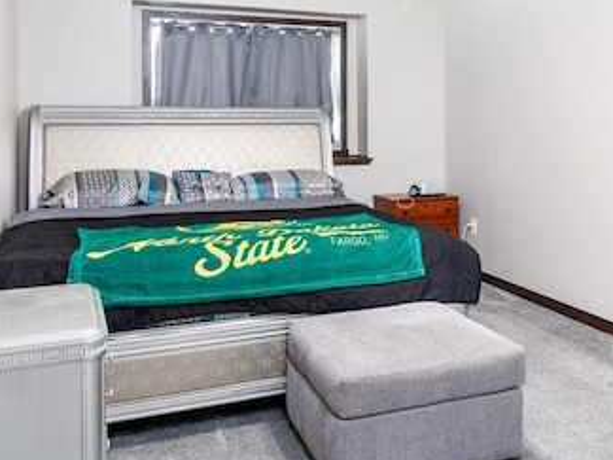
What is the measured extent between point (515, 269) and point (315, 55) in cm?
236

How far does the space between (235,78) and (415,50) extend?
1473mm

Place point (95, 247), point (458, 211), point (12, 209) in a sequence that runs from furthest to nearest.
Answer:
1. point (458, 211)
2. point (12, 209)
3. point (95, 247)

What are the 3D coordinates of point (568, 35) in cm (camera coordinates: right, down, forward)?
(165, -124, 425)

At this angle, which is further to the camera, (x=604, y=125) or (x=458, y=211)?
(x=458, y=211)

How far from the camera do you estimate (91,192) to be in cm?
453

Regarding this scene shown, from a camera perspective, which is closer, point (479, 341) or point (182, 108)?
point (479, 341)

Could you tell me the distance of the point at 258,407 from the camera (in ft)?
10.9

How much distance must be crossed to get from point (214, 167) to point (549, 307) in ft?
8.29

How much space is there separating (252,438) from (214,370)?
0.31 m

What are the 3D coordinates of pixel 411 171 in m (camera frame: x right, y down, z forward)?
(0.88, -0.49, 5.85)

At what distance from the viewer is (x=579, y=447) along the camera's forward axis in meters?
2.67

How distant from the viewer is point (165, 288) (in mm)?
2940

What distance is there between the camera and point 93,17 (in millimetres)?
5075

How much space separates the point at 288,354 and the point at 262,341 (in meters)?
0.16

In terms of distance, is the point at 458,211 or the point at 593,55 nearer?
the point at 593,55

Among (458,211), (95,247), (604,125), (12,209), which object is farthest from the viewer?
(458,211)

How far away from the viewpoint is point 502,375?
8.17 feet

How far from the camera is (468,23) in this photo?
5.41 meters

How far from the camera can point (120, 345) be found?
2932 millimetres

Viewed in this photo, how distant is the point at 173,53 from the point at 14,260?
2.93 m

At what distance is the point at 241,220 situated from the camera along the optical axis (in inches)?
154

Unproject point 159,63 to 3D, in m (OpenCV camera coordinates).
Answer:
(-1.07, -1.25, 5.49)
